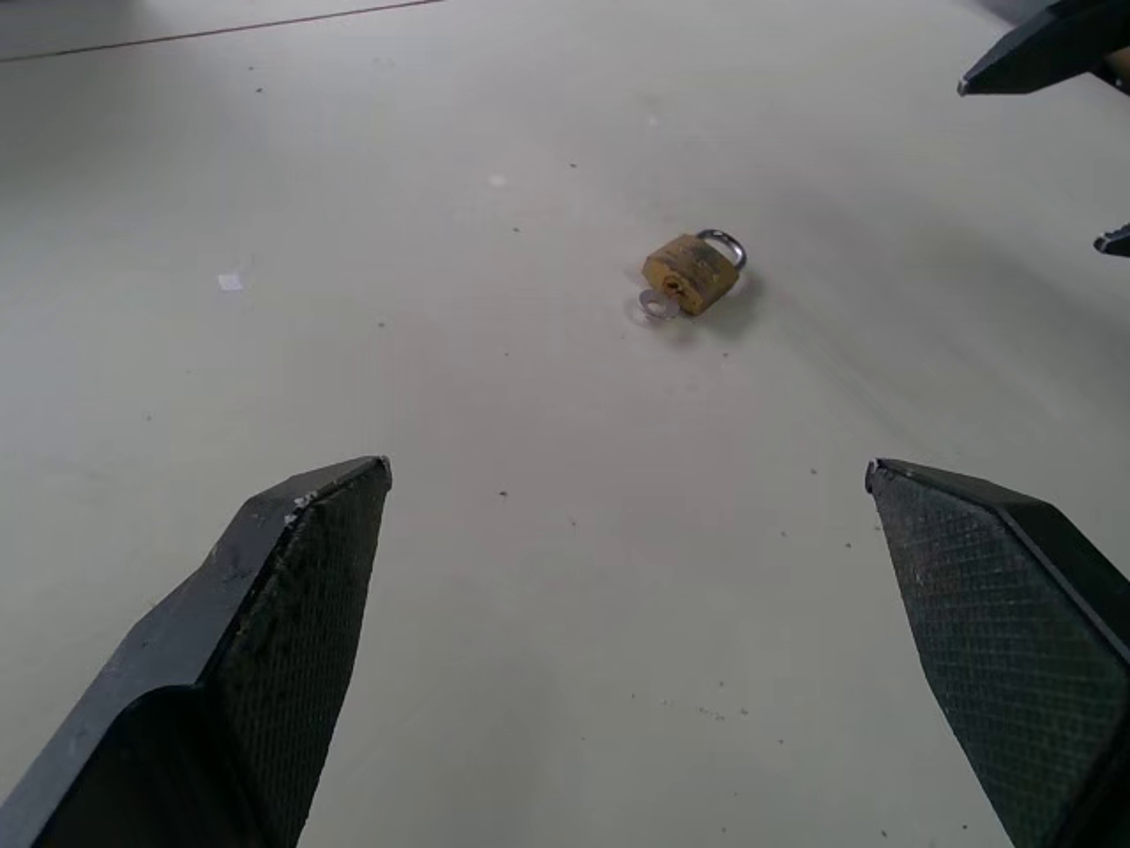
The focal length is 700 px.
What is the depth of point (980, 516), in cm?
7.5
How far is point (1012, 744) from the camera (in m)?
0.068
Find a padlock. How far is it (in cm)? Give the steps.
Location: (694, 271)
Endpoints: (675, 239), (716, 301)
Size in pixels = sqrt((716 - 675)^2 + (301 - 239)^2) = 74 px
True size: about 2.5 cm
Depth = focal length * true size / size in pixels = 700 * 2.5 / 74 = 23.6 cm
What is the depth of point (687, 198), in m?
0.263
